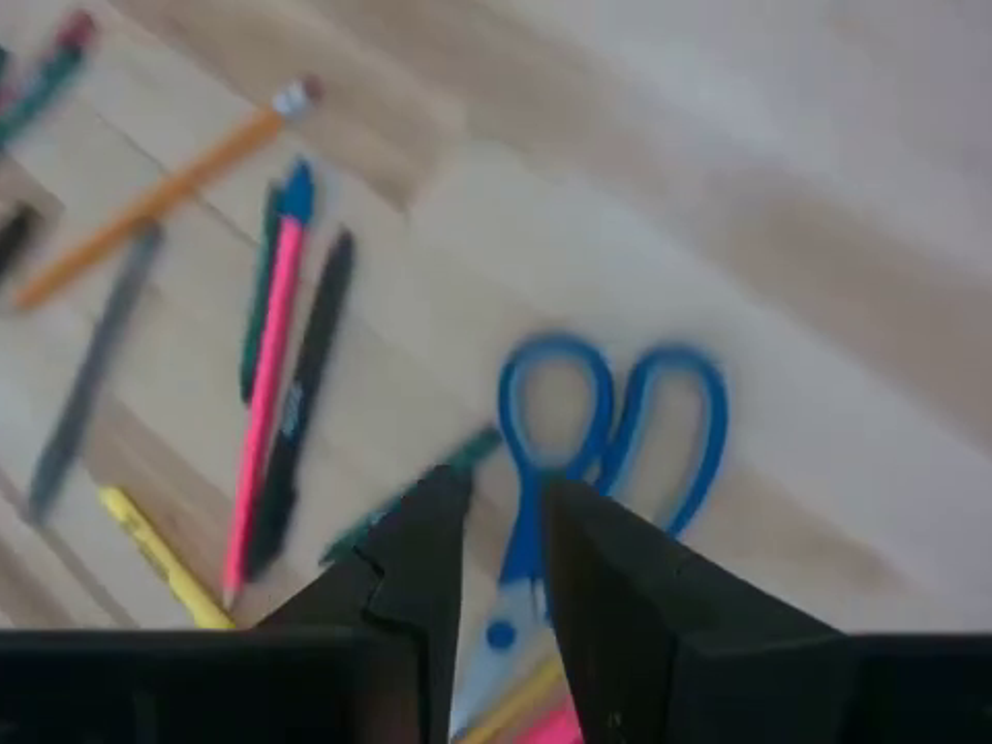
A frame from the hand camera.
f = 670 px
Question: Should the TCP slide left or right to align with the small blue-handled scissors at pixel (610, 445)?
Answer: right

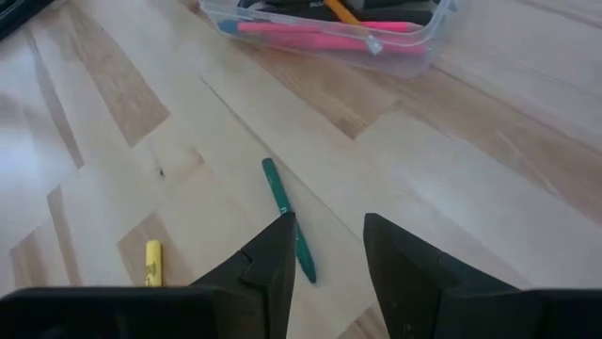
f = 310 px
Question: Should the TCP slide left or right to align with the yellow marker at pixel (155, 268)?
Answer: left

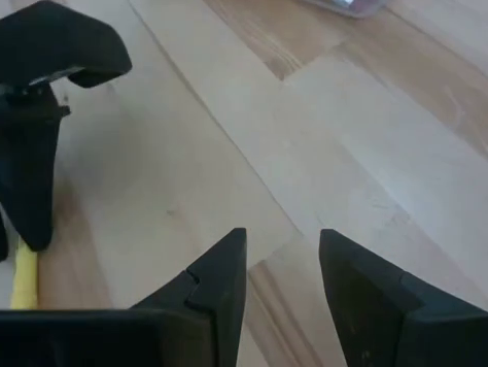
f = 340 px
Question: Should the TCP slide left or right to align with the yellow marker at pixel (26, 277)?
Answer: left

